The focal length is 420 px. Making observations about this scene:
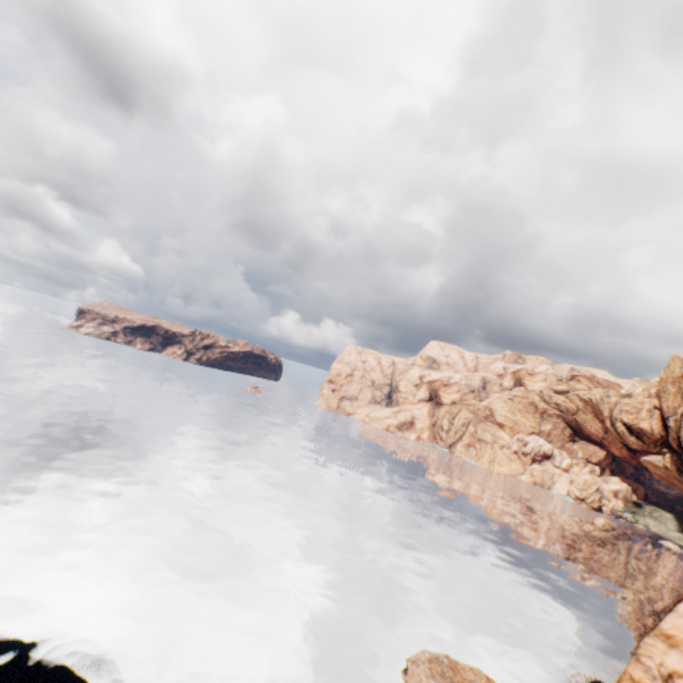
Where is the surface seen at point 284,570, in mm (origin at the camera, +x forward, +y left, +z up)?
(40165, 5712, -23107)

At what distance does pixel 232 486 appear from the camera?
57.6 m

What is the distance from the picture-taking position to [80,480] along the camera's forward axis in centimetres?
4571

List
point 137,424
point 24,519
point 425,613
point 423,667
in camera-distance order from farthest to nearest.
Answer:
point 137,424 > point 425,613 > point 24,519 > point 423,667

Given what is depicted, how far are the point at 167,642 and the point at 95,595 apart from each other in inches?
277

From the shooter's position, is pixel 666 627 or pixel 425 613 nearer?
pixel 666 627

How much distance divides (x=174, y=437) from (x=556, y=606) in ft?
201

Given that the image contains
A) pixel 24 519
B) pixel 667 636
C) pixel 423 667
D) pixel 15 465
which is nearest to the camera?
pixel 423 667

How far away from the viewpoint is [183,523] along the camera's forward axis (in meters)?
43.2

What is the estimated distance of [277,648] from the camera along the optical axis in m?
29.3

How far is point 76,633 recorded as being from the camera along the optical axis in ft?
82.5

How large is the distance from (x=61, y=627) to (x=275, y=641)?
14810 millimetres

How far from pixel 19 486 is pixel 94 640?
932 inches

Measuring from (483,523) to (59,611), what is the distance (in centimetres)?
6798

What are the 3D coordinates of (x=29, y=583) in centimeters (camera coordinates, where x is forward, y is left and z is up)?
(2803, 2276, -1780)

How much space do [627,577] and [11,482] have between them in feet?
293

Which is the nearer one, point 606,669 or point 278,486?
point 606,669

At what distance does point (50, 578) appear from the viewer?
29179 millimetres

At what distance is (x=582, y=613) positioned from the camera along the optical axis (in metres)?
50.7

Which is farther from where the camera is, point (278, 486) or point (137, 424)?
point (137, 424)

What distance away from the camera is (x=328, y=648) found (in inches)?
1226

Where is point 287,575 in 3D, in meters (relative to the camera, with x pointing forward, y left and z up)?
(39.37, 5.34, -23.18)

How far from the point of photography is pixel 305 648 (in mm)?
30343
